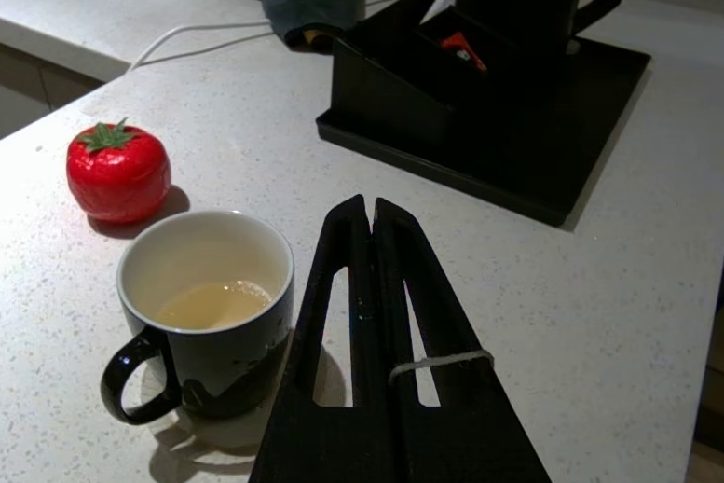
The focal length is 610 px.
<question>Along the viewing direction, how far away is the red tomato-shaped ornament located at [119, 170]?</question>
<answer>43.8 centimetres</answer>
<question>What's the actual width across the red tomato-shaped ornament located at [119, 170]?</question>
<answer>7.3 centimetres</answer>
